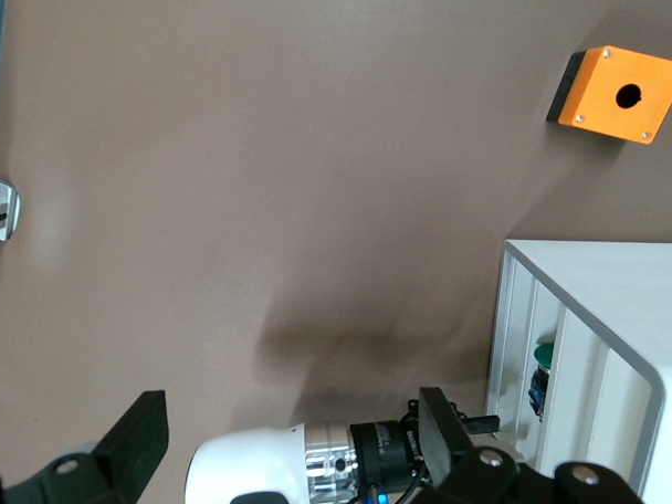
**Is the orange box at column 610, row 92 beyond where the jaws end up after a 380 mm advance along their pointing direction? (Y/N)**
N.

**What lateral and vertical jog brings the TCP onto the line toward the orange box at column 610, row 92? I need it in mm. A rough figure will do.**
Just 280 mm right and 169 mm up.

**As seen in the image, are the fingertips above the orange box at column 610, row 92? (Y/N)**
N.

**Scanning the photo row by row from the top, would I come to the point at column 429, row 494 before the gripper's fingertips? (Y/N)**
N.

